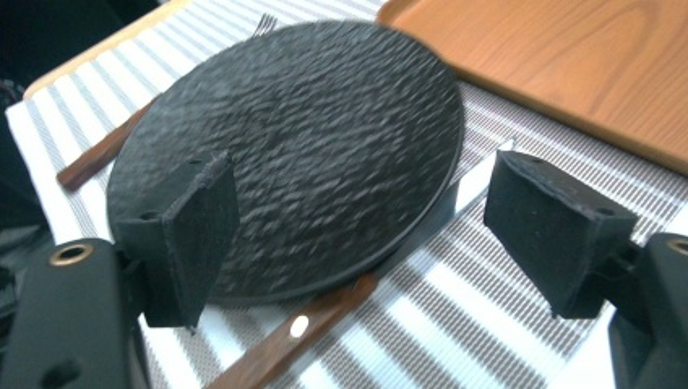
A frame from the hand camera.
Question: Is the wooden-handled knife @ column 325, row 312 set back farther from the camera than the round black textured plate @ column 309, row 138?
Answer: No

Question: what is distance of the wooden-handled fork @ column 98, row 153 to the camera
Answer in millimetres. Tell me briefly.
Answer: It's 249 mm away.

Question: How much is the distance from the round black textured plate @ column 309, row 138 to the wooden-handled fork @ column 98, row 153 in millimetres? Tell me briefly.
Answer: Best guess: 159 mm.

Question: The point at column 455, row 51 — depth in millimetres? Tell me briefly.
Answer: The camera is 231 mm from the point at column 455, row 51.

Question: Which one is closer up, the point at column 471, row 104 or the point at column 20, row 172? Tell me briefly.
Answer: The point at column 471, row 104, it seems.

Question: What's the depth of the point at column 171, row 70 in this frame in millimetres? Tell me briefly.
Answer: Somewhere near 309 mm.

